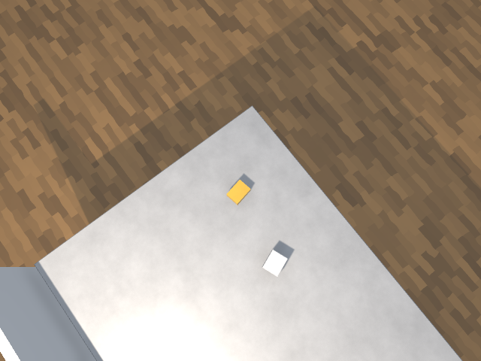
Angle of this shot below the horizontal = 78°
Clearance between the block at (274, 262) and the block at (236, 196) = 0.134 metres
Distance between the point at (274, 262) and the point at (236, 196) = 0.176 metres
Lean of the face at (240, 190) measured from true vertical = 90°
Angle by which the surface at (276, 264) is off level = 0°
